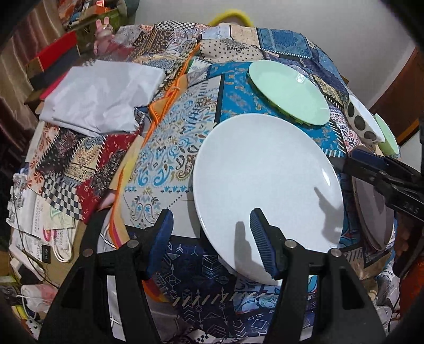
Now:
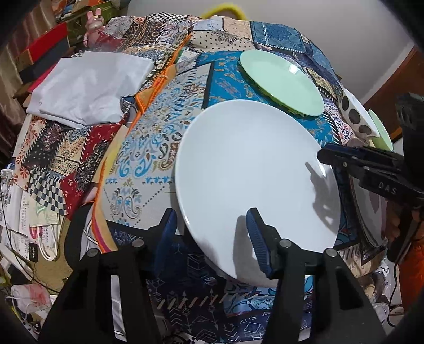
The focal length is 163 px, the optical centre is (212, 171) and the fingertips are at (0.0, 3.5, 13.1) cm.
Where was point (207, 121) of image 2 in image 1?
[221, 135]
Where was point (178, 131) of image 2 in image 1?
[193, 144]
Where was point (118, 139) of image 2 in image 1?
[135, 148]
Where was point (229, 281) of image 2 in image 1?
[239, 280]
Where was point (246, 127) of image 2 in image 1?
[255, 140]
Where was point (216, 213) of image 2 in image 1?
[229, 219]
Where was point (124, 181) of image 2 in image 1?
[144, 189]
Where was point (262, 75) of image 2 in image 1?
[270, 86]
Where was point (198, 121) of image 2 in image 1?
[212, 135]
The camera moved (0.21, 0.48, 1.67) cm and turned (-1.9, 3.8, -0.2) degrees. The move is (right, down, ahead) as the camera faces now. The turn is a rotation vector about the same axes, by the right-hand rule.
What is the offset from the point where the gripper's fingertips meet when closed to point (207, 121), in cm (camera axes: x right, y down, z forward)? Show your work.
Match in image 1: (221, 135)
Lens distortion: small
Without the rotation = (221, 135) rotated by (1.9, -3.8, 0.2) degrees = (210, 129)
Shift in y = 129 - 121 = 8 px, too small to triangulate
Depth by eye ≈ 13.9 cm
Right of the camera ≈ -0.5 cm
Down from the camera ≈ -4.4 cm
From the fingertips = (right, down, depth) - fingertips = (-0.5, -4.4, 13.9) - (0.0, 3.5, 13.1) = (-0.5, -7.9, 0.8) cm
Is that point where the fingertips would close? no
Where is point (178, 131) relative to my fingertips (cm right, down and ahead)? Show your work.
Match in image 1: (193, 144)
Lens distortion: small
Without the rotation = (193, 144) rotated by (1.9, -3.8, 0.2) degrees = (182, 138)
Shift in y = 138 - 131 = 7 px, too small to triangulate
Depth by eye ≈ 16.7 cm
Right of the camera ≈ -3.7 cm
Down from the camera ≈ -4.2 cm
From the fingertips = (right, down, depth) - fingertips = (-3.7, -4.2, 16.7) - (0.0, 3.5, 13.1) = (-3.7, -7.7, 3.6) cm
Is that point where the fingertips would close? no
